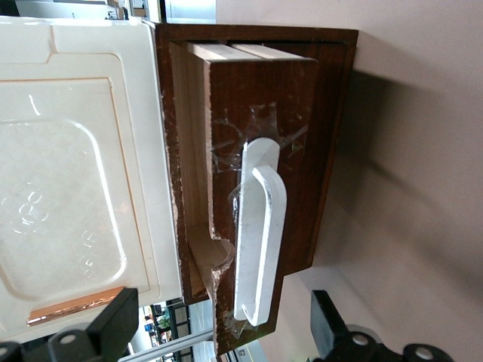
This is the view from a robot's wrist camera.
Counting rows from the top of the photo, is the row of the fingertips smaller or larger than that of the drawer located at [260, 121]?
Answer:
The row number is larger for the fingertips.
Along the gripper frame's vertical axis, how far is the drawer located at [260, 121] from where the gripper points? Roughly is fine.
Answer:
In the gripper's own frame, the vertical correction needed to align with the drawer located at [260, 121] is 4in up.
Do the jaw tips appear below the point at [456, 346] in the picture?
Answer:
No.
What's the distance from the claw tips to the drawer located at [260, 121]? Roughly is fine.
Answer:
The fingertips are 4in from the drawer located at [260, 121].
